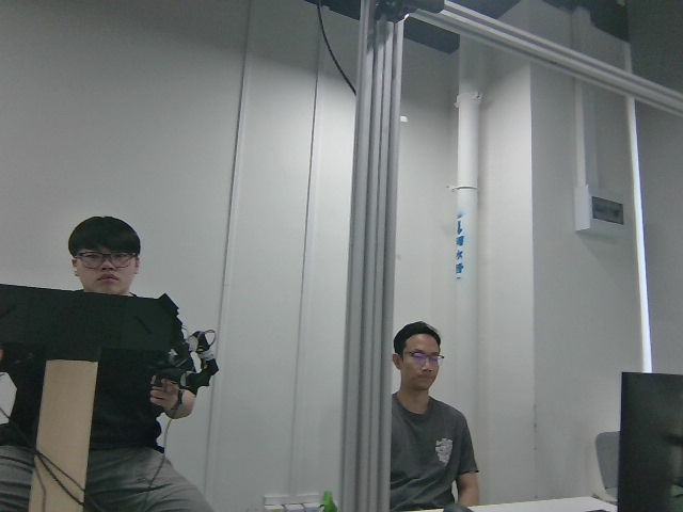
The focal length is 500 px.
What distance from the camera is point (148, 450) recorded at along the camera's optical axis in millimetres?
1446

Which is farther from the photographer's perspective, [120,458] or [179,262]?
[179,262]

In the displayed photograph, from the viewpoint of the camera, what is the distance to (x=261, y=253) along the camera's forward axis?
2.537 metres

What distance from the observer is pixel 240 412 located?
7.871ft

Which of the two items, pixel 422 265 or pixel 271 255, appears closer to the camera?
pixel 271 255

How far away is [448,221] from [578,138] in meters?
0.823

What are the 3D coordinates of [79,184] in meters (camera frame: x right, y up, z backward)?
(-1.208, 0.342, -2.281)

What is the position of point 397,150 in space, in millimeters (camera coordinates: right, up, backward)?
(81, 155, -714)

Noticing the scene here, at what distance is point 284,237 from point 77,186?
99.5 centimetres

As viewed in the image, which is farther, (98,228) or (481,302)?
(481,302)

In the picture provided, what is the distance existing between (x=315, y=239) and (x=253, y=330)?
57.2cm

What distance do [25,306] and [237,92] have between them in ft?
6.118

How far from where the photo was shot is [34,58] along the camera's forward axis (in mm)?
2272

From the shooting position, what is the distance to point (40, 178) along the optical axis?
7.293 ft

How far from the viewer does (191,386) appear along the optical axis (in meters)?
1.290

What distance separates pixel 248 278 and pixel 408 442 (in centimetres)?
115.8

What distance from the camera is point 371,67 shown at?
2.327ft

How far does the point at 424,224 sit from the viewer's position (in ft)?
9.545

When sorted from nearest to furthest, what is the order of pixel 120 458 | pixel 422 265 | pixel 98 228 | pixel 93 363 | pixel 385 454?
pixel 385 454, pixel 93 363, pixel 120 458, pixel 98 228, pixel 422 265

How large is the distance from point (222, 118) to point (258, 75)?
330 millimetres

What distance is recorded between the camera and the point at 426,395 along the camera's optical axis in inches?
71.99

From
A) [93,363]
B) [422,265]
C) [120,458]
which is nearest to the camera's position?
[93,363]

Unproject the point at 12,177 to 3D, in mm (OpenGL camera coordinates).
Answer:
(-1456, 357, -2182)
